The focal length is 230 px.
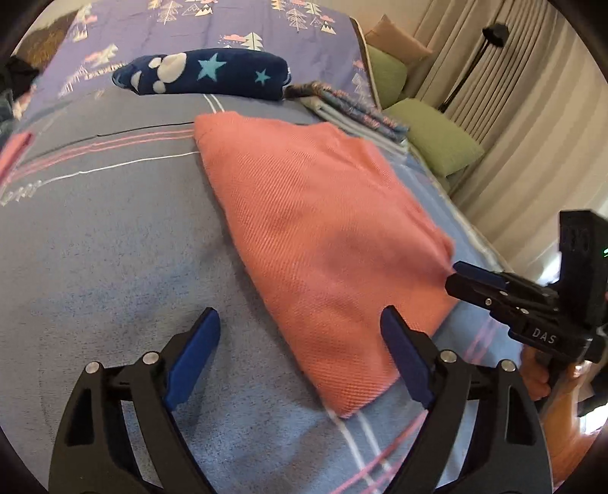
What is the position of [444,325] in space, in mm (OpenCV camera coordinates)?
(123, 68, 167)

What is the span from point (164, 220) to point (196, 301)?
0.063m

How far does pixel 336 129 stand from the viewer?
10.81 inches

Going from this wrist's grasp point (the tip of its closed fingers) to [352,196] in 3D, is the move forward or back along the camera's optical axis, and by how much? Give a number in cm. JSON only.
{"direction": "forward", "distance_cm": 3.5}

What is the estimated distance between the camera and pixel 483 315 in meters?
0.200

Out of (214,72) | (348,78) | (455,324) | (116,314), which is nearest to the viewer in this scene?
(116,314)

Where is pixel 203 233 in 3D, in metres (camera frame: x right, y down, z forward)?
(-0.063, -0.009, 0.141)

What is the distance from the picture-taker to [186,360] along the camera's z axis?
0.072m

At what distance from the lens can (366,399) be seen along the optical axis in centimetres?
9.0

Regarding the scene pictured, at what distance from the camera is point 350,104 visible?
344mm

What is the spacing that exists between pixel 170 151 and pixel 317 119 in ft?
0.841

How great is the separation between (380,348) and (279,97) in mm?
415

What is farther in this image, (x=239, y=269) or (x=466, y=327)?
(x=466, y=327)

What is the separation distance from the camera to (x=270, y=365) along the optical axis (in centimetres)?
10.5

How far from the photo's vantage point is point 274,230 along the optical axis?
127 millimetres

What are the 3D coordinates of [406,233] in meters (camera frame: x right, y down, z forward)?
(0.076, -0.009, 0.158)

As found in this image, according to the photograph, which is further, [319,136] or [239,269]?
[319,136]

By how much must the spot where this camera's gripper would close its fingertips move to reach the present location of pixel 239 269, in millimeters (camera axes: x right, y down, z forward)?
(-36, -22, 5)

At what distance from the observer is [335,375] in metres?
0.097

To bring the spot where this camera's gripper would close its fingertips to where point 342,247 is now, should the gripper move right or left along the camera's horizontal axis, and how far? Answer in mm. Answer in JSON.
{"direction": "right", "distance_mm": 23}

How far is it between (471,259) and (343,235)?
0.280m

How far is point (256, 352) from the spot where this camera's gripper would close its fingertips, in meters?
0.037

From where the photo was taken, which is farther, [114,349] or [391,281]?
[391,281]

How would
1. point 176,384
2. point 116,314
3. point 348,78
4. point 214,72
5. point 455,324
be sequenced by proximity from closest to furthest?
1. point 176,384
2. point 116,314
3. point 455,324
4. point 214,72
5. point 348,78

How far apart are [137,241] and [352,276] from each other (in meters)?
0.132

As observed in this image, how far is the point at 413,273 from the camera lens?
0.150 m

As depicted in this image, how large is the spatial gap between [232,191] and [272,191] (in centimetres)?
2.6
